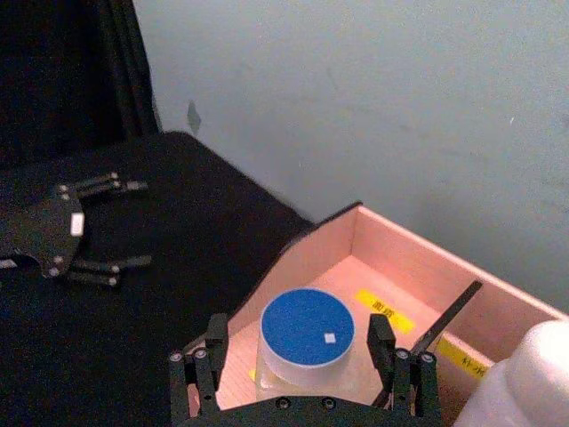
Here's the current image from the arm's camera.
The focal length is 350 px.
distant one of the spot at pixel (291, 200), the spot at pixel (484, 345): the spot at pixel (291, 200)
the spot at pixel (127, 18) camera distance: 740 mm
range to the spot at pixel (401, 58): 306 mm
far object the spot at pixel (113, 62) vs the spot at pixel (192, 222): the spot at pixel (113, 62)
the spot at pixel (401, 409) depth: 115 mm
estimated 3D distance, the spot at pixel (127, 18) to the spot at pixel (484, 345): 854 mm
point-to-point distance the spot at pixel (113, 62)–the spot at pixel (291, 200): 537 mm
